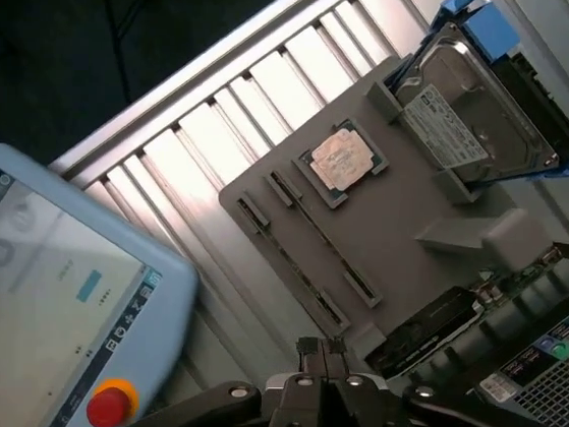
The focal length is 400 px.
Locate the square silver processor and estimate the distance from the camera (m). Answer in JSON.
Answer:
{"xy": [341, 158], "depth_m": 0.343}

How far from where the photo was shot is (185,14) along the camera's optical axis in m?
1.183

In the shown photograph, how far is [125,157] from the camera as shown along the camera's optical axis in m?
0.370

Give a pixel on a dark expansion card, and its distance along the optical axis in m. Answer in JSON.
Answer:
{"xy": [423, 327], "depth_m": 0.297}

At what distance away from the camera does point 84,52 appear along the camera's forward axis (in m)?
1.211

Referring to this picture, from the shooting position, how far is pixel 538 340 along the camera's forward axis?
34.1cm

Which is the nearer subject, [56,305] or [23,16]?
[56,305]

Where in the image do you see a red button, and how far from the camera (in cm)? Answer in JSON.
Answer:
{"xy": [107, 408], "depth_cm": 30.3}

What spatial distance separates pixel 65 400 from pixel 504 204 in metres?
0.413

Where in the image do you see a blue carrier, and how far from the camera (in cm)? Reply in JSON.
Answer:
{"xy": [482, 18], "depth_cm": 20.5}

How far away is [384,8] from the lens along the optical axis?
0.367 m

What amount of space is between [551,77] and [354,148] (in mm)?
203

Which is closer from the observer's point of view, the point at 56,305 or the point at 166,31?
the point at 56,305

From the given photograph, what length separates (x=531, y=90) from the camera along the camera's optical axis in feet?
0.686

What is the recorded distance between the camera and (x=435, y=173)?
0.349 metres

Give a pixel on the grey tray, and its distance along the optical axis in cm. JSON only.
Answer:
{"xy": [423, 206], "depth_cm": 35.5}

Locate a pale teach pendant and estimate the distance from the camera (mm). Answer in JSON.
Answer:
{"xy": [55, 277], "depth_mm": 335}

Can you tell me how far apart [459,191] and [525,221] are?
0.108 m

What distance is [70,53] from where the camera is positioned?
3.983ft

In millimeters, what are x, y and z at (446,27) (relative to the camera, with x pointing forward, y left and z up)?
(219, -89, 103)

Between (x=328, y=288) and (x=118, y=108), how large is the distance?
41.58 inches

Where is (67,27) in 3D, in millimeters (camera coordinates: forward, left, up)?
(1219, 646, 554)

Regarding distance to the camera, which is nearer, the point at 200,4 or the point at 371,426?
the point at 371,426
